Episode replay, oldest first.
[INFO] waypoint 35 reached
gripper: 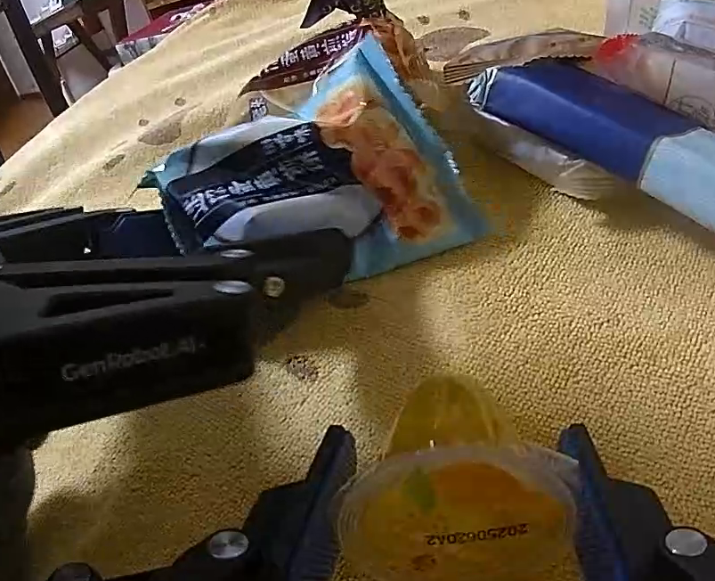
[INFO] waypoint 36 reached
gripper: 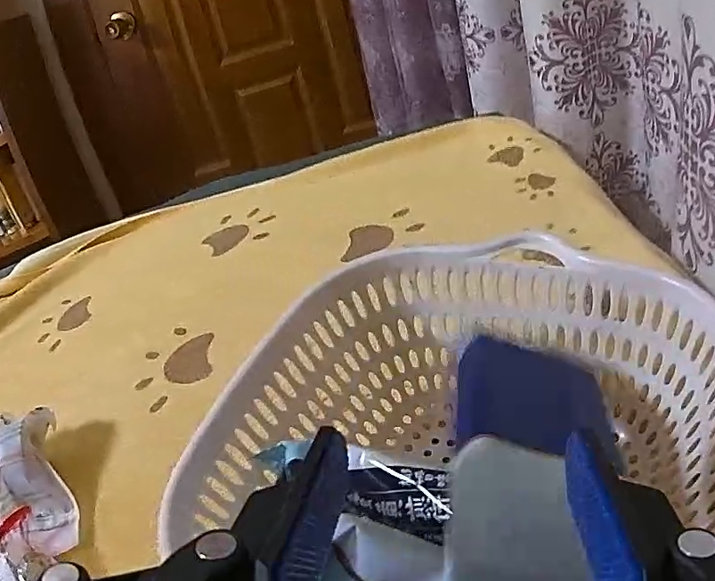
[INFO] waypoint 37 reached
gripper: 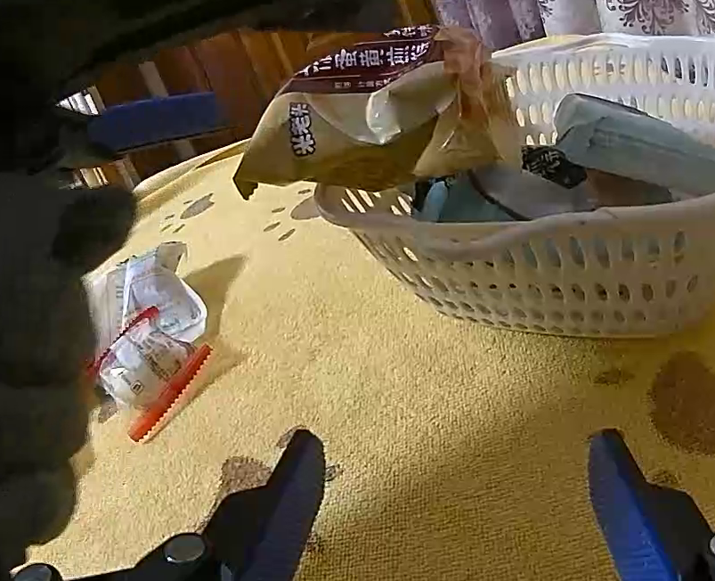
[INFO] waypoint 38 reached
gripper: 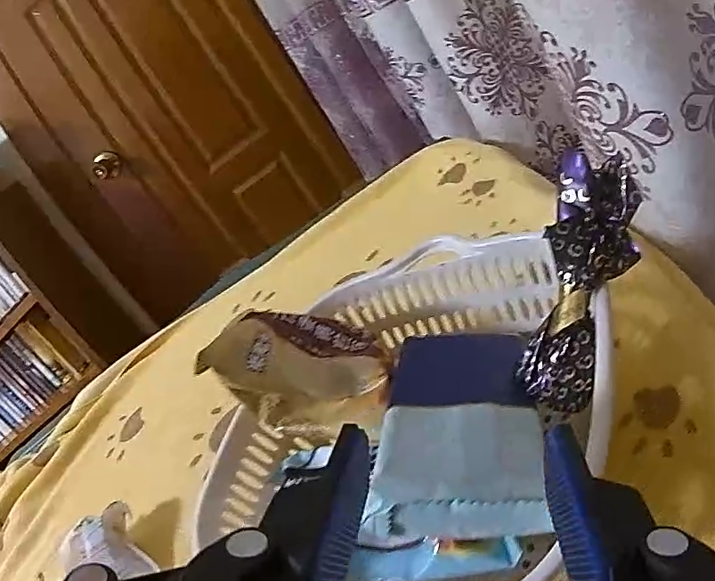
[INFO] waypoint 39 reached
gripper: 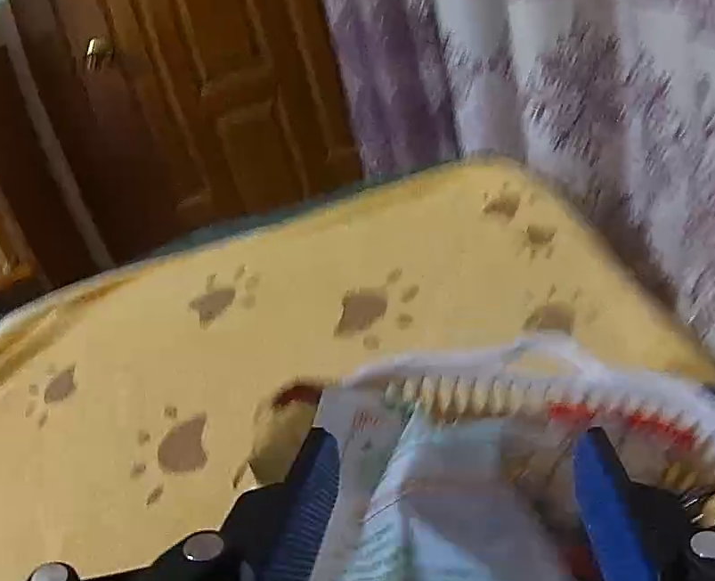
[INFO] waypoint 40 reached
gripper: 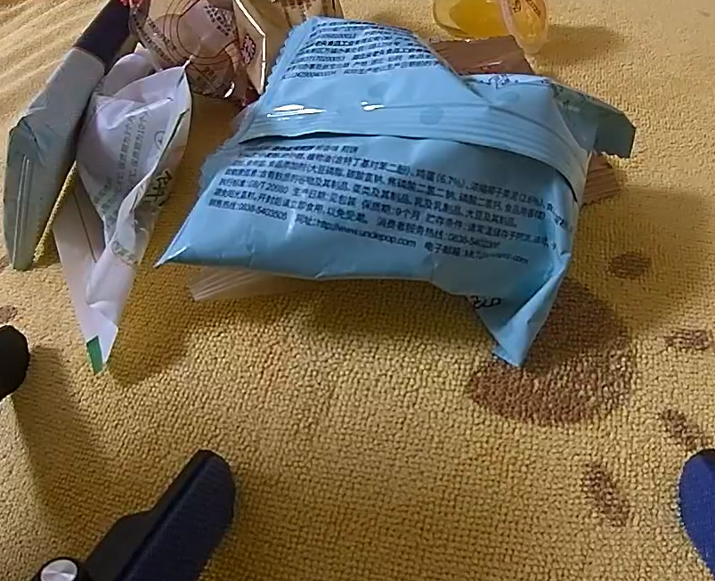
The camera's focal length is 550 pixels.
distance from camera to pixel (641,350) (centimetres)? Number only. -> 11.9
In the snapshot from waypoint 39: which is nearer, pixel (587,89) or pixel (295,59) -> pixel (587,89)
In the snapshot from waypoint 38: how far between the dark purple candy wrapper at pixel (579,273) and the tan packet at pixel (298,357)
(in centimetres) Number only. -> 12.0
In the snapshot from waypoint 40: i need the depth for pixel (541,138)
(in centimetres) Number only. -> 10.3
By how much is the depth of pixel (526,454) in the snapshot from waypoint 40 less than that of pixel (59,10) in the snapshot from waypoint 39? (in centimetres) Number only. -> 96.0
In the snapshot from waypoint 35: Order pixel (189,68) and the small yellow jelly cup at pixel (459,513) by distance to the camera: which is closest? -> small yellow jelly cup at pixel (459,513)
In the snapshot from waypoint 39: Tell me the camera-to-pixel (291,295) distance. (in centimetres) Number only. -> 39.5
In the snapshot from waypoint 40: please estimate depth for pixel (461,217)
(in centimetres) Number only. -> 10.7
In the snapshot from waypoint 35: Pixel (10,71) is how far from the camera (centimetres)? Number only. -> 381.7
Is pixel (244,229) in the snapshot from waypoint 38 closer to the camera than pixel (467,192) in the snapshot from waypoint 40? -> Nope
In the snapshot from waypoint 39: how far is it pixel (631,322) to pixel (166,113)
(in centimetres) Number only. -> 123.9
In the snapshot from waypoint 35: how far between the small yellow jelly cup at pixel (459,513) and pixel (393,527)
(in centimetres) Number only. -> 1.3
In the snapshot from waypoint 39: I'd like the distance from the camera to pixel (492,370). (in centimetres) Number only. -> 19.3
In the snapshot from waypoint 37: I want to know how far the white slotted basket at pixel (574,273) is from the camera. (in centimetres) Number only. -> 14.5
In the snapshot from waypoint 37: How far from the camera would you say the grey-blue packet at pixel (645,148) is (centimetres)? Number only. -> 13.3
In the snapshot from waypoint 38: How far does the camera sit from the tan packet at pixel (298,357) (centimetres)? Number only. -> 23.1
